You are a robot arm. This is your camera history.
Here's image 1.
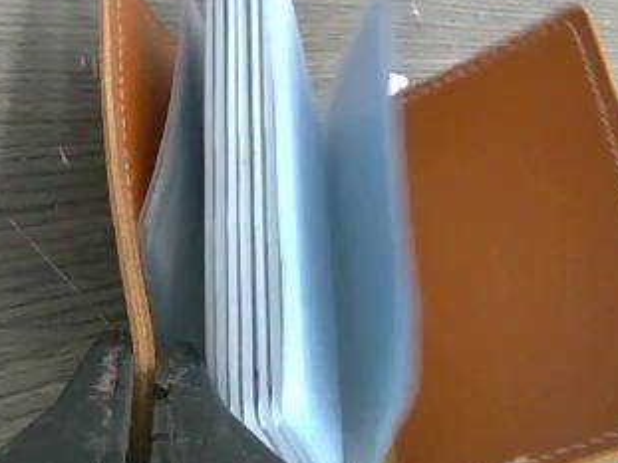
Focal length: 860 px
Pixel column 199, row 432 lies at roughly 9.7cm from the camera.
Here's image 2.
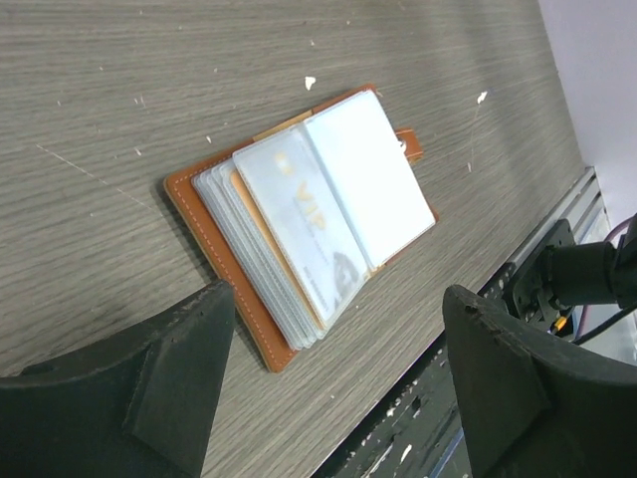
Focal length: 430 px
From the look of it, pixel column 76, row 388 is 6.4cm from the camera.
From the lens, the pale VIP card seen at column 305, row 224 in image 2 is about 21.1cm away.
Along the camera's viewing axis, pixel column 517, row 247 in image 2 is 41.4cm out.
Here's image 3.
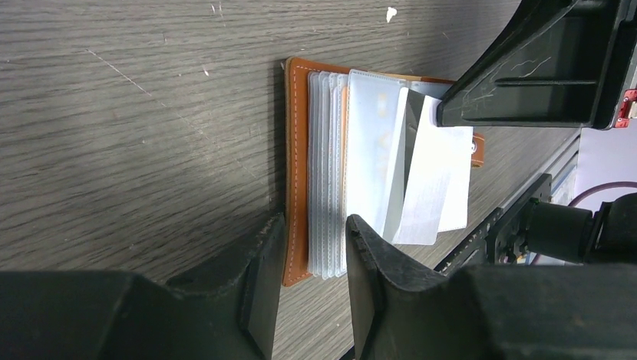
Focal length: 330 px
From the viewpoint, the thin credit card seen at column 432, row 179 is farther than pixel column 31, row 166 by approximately 10.1cm.
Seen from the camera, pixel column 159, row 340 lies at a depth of 4.1cm.
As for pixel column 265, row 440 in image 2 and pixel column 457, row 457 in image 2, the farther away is pixel column 457, row 457 in image 2.
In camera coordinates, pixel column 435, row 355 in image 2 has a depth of 30.0cm.
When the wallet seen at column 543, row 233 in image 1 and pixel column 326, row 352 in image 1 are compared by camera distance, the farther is the wallet seen at column 543, row 233 in image 1.
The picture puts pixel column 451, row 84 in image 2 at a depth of 37.4cm.
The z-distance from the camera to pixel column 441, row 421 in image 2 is 29.0cm.
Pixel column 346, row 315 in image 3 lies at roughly 20.0cm from the camera.
